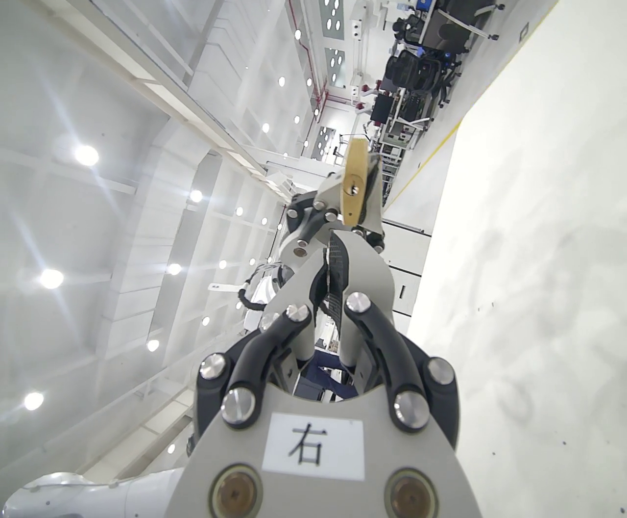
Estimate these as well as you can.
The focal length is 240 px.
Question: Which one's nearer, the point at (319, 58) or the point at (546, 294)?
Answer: point at (546, 294)

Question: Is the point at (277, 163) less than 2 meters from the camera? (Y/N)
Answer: N

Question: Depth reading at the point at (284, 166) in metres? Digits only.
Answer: 5.33

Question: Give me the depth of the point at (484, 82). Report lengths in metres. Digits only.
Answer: 2.31

